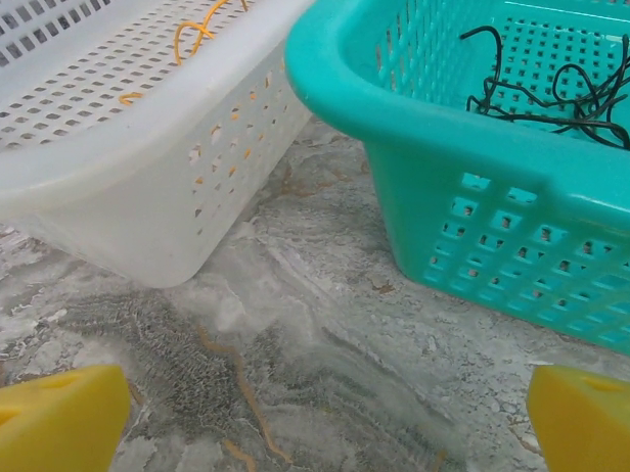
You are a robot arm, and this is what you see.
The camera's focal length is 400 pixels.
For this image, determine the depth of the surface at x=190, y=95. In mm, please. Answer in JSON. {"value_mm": 81}
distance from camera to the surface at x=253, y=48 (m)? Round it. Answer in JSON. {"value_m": 0.09}
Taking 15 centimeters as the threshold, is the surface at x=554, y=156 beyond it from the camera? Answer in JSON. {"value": false}
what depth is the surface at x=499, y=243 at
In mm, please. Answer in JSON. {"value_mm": 116}
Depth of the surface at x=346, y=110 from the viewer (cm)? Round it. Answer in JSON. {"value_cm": 8}
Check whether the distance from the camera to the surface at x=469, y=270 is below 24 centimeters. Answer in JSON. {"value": true}
